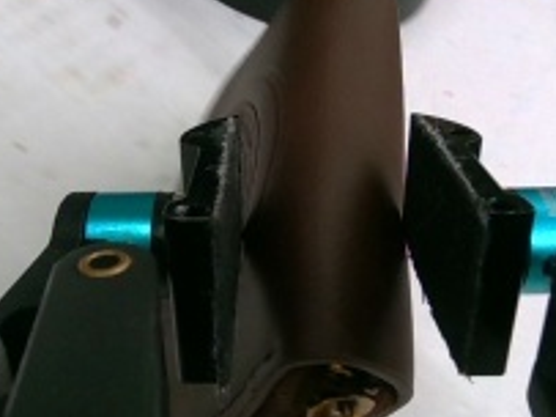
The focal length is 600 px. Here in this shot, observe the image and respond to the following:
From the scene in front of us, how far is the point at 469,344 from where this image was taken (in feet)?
0.28

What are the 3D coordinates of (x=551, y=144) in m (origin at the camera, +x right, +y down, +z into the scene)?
(0.119, -0.028, 0.259)

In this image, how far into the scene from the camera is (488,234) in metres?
0.08

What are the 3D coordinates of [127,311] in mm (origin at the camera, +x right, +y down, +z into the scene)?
(-17, 11, 66)

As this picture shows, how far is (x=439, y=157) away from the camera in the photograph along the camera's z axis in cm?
9.2

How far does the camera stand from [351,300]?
0.09 metres

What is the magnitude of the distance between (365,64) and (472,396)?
0.12m

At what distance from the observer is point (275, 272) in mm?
94

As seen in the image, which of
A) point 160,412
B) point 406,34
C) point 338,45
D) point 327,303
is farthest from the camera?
point 406,34

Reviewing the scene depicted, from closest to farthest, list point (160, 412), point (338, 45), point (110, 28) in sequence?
point (160, 412) → point (338, 45) → point (110, 28)

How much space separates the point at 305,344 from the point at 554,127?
0.738ft

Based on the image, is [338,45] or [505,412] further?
[505,412]

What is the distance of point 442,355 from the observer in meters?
0.19

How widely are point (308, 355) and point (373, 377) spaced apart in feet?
0.04

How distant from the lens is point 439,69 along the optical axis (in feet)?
0.86

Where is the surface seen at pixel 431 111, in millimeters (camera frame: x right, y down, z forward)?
(64, -40, 247)

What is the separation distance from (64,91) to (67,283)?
0.14 m

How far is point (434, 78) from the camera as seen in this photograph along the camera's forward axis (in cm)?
25.9

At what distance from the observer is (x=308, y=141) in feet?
0.33

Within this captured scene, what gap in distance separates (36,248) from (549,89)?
0.777 ft

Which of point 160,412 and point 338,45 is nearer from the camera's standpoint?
point 160,412

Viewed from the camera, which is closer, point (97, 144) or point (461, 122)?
point (97, 144)

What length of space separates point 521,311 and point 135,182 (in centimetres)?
13.8
